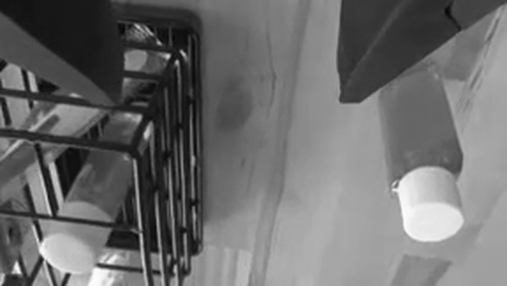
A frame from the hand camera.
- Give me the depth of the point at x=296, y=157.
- 31 cm
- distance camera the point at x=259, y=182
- 33 cm
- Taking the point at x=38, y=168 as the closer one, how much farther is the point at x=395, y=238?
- 12 cm
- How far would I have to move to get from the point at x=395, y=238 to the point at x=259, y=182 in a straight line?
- 9 cm
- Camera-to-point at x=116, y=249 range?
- 36 cm
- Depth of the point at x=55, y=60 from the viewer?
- 8 cm
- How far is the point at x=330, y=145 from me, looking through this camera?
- 31 cm
